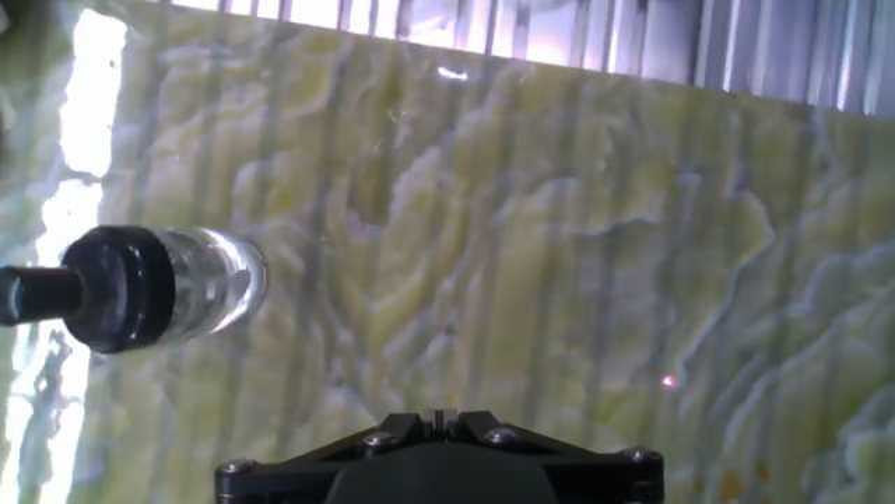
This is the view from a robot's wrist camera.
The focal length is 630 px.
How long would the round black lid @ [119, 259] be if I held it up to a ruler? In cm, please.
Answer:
6.0
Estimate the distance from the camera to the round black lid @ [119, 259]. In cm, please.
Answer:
30.1
